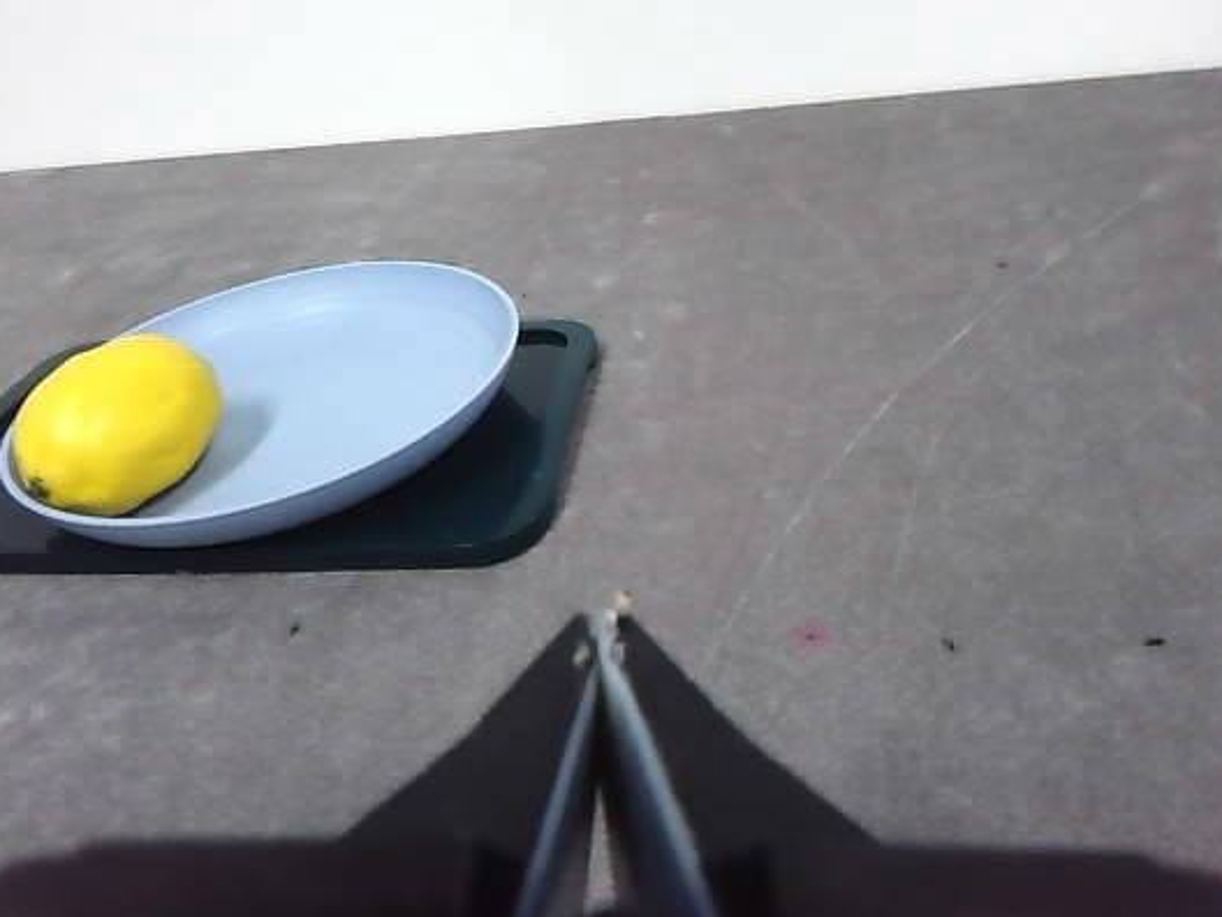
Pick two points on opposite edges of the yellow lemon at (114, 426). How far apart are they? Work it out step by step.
Real size ≈ 5.7 cm
Edges: (71, 356), (157, 494)
Apparent size = √((157 - 71)² + (494 - 356)²) = 163 px
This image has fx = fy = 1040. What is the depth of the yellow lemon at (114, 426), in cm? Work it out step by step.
Depth = focal length · real size / apparent size = 1040 · 5.7 / 163 = 36.4 cm
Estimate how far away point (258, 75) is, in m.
0.780
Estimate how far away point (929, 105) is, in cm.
69.6
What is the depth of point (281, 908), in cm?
5.3
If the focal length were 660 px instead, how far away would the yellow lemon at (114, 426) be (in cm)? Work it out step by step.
Depth = focal length · real size / apparent size = 660 · 5.7 / 163 = 23.1 cm
